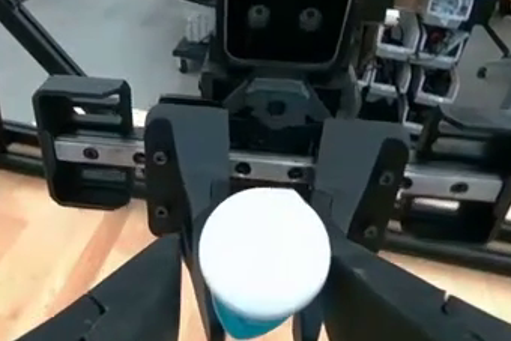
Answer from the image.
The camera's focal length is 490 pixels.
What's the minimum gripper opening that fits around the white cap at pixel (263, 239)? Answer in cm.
2.2 cm.

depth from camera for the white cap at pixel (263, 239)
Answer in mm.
80 mm.

